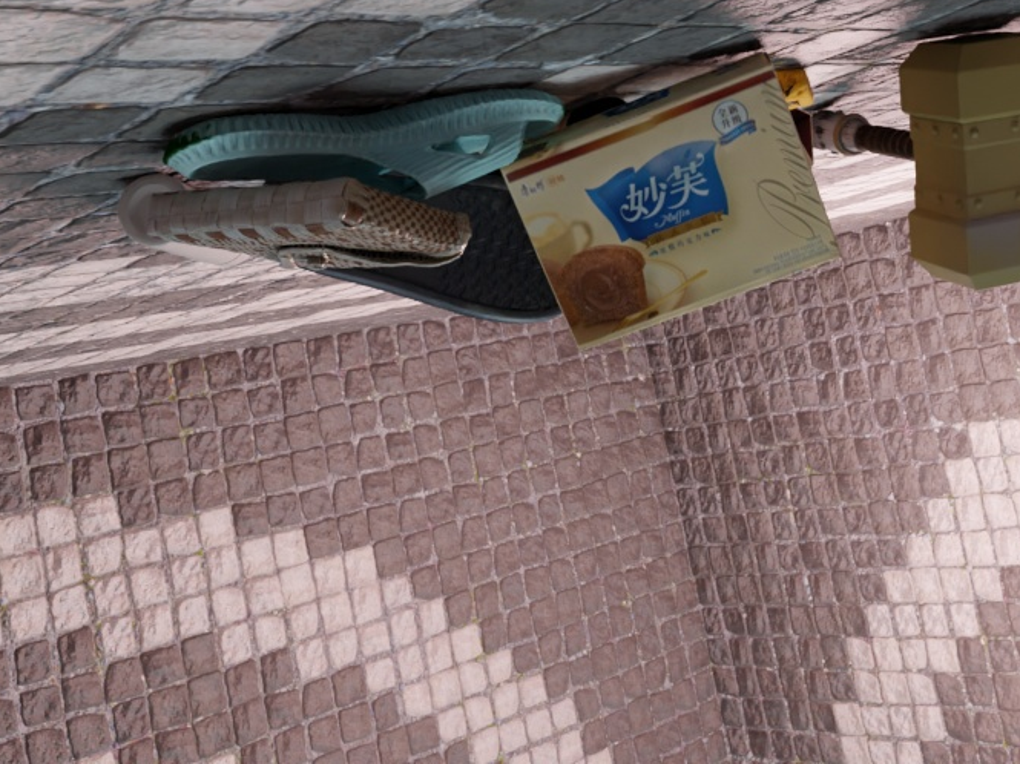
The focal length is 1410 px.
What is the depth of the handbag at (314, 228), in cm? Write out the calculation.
Edges: (119, 217), (470, 226)
Real size across the view ≈ 22.9 cm
Size in pixels = √((470 − 119)² + (226 − 217)²) = 351 px
Distance = focal length × real size ÷ size in pixels = 1410 × 22.9 ÷ 351 = 92.0 cm
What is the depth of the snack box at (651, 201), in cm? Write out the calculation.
Edges: (533, 250), (806, 148)
Real size across the view ≈ 21.1 cm
Size in pixels = √((806 − 533)² + (250 − 148)²) = 291 px
Distance = focal length × real size ÷ size in pixels = 1410 × 21.1 ÷ 291 = 102.2 cm
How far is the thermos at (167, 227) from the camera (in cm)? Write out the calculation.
Edges: (118, 218), (252, 256)
Real size across the view ≈ 10.9 cm
Size in pixels = √((252 − 118)² + (256 − 218)²) = 139 px
Distance = focal length × real size ÷ size in pixels = 1410 × 10.9 ÷ 139 = 110.6 cm
